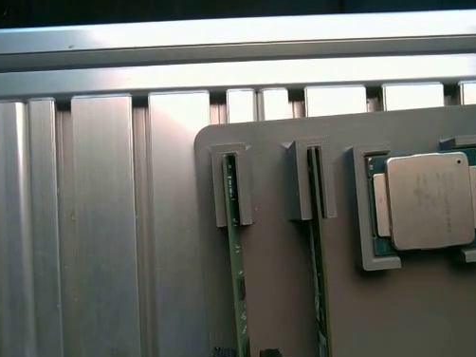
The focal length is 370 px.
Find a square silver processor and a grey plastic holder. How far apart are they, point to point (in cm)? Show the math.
Square silver processor: at (428, 184), depth ≈ 16.7 cm
Grey plastic holder: at (241, 149), depth ≈ 16.1 cm
Gap across the image ≈ 8.6 cm
Depth gap = 16.7 − 16.1 = 0.6 cm
Total distance = √(gap across the image² + depth gap²) = √(8.6² + 0.6²) = 8.6 cm
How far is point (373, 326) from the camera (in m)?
0.180
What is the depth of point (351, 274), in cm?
18.0
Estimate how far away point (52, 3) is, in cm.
105.0
